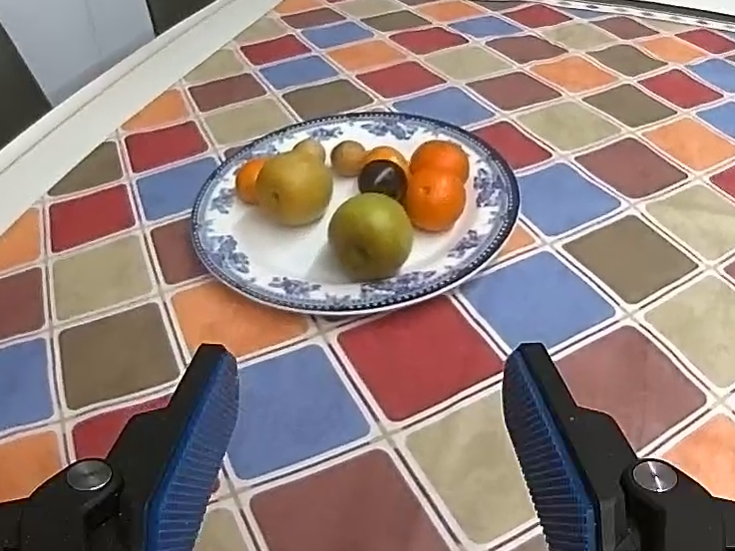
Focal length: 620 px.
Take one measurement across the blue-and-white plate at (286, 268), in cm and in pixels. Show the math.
True size ~ 21.6 cm
Edges: (192, 227), (517, 199)
Apparent size = sqrt((517 - 192)**2 + (227 - 199)**2) = 326 px
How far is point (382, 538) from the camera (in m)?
0.232
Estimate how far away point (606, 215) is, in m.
0.397
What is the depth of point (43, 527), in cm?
6.1
